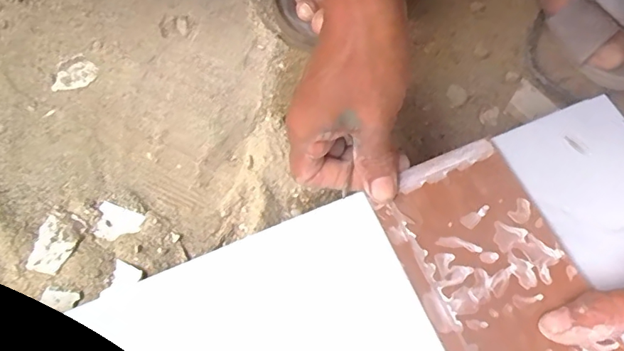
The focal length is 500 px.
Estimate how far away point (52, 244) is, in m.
0.368
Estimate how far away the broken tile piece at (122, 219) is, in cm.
38.7
